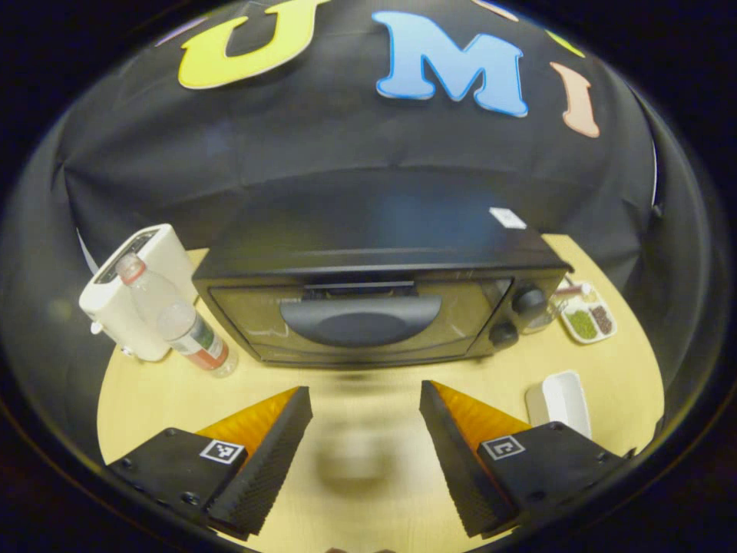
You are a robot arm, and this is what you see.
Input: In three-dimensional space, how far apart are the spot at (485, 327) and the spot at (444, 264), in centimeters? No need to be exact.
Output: Roughly 10 centimeters in a straight line.
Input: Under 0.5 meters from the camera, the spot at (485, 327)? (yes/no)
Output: Yes.
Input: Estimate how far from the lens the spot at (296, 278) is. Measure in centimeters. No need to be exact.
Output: The spot at (296, 278) sits about 15 centimeters away.
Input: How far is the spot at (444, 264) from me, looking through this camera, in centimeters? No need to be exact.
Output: Depth: 15 centimeters.
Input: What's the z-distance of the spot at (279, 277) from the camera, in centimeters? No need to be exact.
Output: Estimated at 15 centimeters.
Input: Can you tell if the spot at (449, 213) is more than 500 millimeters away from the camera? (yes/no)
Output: No.
